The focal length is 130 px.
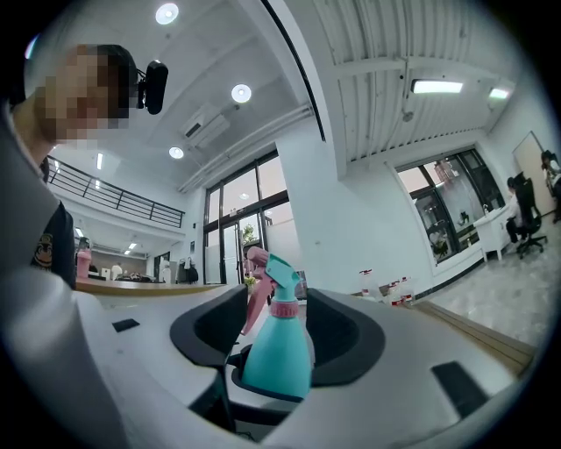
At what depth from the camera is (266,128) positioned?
320.6 cm

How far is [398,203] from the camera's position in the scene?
1884mm

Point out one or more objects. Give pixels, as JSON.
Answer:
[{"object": "teal spray bottle", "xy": [276, 355]}]

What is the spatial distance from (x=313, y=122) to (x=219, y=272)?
4.976 metres

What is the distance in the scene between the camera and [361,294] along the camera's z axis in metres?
1.747

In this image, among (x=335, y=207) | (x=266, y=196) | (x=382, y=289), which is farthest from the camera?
(x=266, y=196)

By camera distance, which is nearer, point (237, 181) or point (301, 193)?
point (301, 193)

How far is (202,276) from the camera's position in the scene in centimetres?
363.2

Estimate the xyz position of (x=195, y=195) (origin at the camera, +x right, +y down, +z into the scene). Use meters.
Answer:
(-3.061, -1.065, 4.454)

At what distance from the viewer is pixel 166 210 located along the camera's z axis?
3929mm

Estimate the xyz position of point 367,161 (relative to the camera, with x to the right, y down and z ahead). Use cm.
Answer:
(183.1, -125.8, 225.4)

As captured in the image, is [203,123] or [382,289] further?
[203,123]

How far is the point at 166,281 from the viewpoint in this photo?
2.997 ft

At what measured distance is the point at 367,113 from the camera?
4.549 feet

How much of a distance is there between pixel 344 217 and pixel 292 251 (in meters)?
1.278

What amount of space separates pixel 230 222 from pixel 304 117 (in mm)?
3715

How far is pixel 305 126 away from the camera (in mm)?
3148

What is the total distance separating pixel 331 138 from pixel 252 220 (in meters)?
2.611
